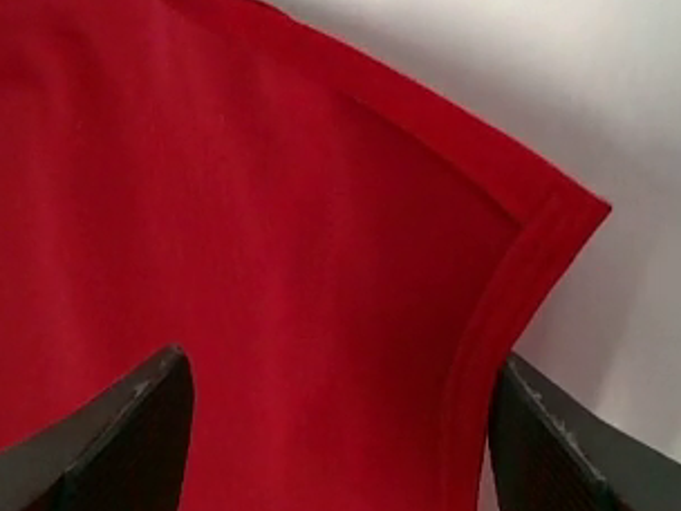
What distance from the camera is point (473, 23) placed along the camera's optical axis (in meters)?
0.181

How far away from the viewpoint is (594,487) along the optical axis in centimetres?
8.9

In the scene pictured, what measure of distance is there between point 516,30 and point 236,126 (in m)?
0.070

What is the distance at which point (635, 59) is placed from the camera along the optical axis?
0.526ft

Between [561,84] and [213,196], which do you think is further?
[213,196]

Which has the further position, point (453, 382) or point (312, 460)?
point (312, 460)

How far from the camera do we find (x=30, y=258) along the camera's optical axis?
271mm

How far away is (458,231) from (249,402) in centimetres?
6.9

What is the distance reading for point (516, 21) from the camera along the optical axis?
0.573 ft

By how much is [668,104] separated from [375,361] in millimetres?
78

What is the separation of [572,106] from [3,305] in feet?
0.647

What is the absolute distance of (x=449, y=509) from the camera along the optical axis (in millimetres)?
181

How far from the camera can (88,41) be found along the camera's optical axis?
247 millimetres

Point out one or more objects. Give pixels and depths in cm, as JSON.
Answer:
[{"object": "napkin", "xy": [267, 245], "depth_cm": 20.4}]

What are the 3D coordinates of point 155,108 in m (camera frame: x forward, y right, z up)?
(0.230, -0.048, 0.038)

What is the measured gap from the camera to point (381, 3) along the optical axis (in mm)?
195

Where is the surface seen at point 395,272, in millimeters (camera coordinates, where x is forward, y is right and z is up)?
(183, 11, -4)

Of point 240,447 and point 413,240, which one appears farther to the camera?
point 240,447
